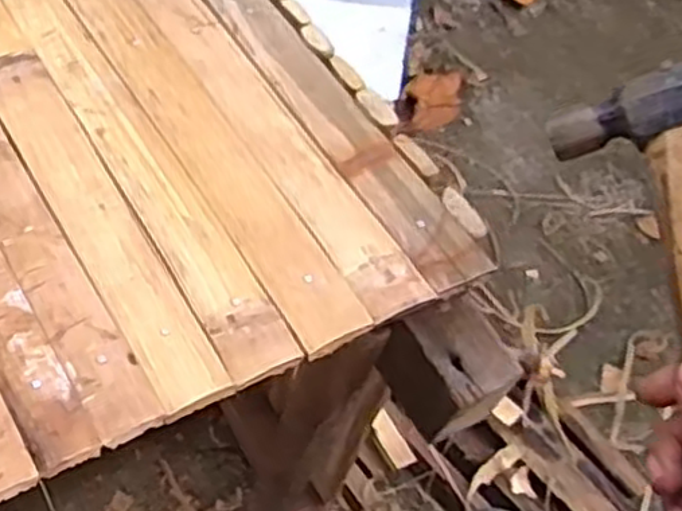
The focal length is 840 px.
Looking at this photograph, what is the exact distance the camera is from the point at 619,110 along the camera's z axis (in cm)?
41.1

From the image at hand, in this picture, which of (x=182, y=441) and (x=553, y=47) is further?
(x=553, y=47)

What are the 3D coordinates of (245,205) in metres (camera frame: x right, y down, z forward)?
(-0.051, -0.026, 0.435)

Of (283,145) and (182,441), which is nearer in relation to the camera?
(283,145)

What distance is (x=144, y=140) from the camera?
445 millimetres

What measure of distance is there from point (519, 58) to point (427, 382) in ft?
2.971

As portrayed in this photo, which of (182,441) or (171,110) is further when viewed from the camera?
(182,441)

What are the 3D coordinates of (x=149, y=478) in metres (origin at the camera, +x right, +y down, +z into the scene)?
(-0.199, 0.234, 0.848)

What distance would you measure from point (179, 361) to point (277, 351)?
0.046 m

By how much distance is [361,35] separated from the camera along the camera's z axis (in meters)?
1.222

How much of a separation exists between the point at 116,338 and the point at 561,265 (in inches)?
32.45

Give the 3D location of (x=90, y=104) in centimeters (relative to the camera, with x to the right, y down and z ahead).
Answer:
(-13.9, -8.5, 45.4)

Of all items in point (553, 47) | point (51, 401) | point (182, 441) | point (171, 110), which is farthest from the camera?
point (553, 47)

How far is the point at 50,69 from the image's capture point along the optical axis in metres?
0.464

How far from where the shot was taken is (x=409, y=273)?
1.409 ft

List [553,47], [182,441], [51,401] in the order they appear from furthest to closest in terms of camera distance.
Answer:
[553,47], [182,441], [51,401]

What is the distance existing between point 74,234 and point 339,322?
0.138 meters

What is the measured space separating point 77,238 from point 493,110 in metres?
0.886

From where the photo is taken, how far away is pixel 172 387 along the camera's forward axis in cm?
37.0

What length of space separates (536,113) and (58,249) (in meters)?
0.921

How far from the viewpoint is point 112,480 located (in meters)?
0.837

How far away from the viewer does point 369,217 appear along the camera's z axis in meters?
0.444

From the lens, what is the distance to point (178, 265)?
40.9 cm
